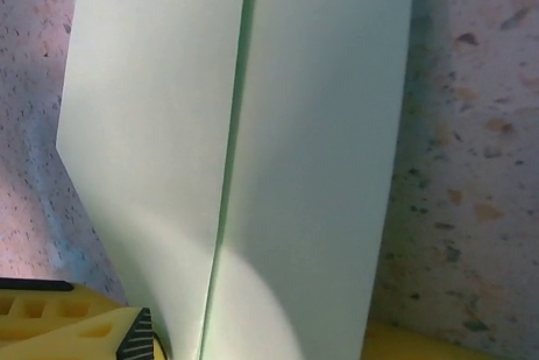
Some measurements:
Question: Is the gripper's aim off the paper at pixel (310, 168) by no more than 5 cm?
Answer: yes

